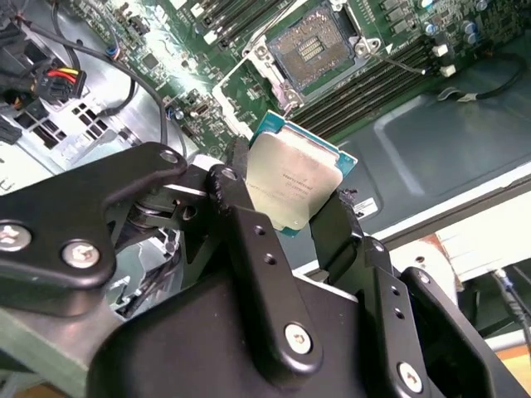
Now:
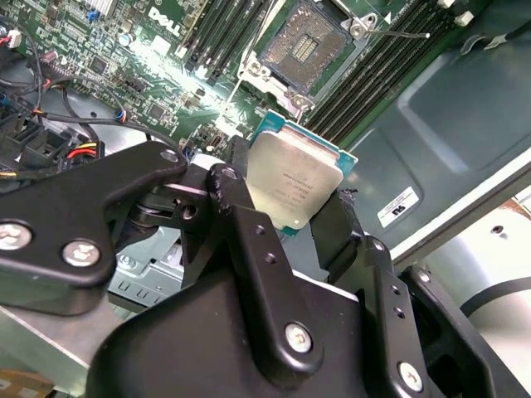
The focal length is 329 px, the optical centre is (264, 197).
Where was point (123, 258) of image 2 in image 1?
hidden
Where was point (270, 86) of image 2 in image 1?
[270, 73]
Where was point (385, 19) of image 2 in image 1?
[386, 48]
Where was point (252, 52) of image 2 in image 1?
[263, 36]
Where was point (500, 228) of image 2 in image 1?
[422, 259]
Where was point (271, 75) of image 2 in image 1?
[274, 63]
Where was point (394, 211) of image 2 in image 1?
hidden
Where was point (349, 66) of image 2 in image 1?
[344, 79]
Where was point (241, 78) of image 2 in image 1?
[245, 56]
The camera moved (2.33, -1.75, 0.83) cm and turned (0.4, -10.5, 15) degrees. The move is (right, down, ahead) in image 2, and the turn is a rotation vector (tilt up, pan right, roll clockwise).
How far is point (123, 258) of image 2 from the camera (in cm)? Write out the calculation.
Match in image 1: hidden, so can't triangulate
Depth by eye ≈ 29.3 cm
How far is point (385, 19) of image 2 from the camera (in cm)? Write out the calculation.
Match in image 1: (386, 48)
Lens distortion: small
Without the rotation = (386, 48) rotated by (-0.4, 10.5, -15) degrees = (411, 3)
Shift in x = 411 − 385 = 26 px
Pixels from centre = 411 − 264 = 147 px
Depth = (focal length × move right − pixels from centre × move ahead) / shift = (329 × 2.33 − 147 × 0.83) / 26 = (766.57 − 122.01) / 26 = 644.56 / 26 = 24.8 cm
